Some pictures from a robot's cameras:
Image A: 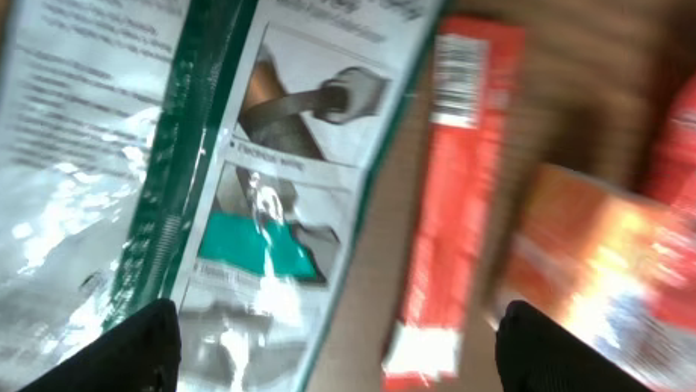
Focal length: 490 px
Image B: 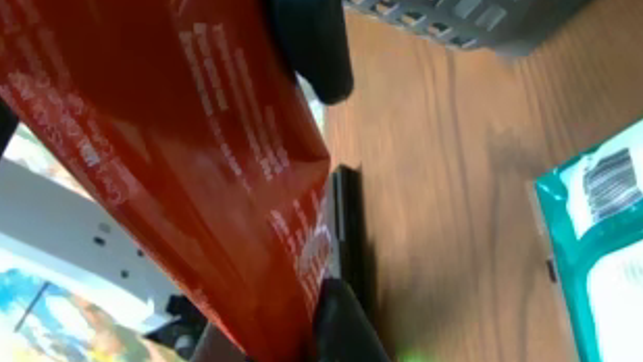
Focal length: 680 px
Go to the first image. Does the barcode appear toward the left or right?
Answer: Right.
